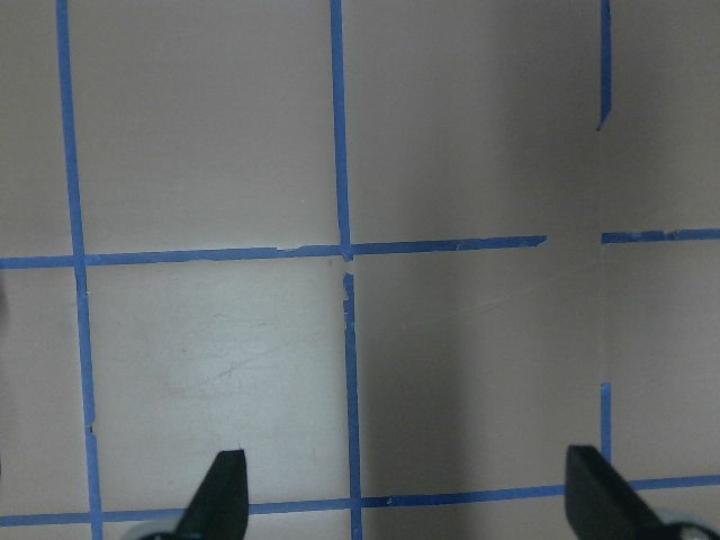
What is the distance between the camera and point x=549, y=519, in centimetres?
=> It's 49.8 centimetres away.
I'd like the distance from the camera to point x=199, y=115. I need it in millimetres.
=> Roughly 460 millimetres.
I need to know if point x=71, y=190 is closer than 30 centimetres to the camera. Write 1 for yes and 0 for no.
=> 0
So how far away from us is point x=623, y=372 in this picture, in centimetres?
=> Estimated at 49.1 centimetres.
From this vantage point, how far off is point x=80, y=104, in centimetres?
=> Maybe 45.4 centimetres.
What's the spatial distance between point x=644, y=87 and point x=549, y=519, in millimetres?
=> That's roughly 414 millimetres.
